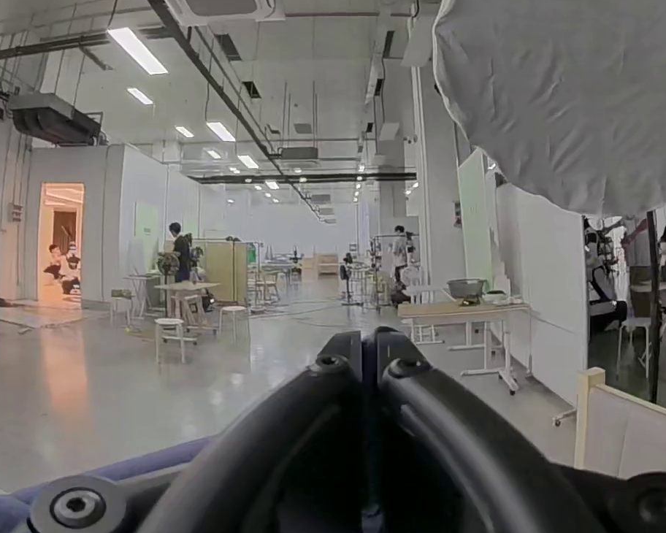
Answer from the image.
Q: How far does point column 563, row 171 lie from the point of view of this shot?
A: 0.90 m.
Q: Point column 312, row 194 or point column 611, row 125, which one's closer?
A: Point column 611, row 125.
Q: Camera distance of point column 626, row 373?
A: 2.96 m.
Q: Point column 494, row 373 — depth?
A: 3.55 m.
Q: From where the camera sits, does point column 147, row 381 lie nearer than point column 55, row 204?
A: Yes.
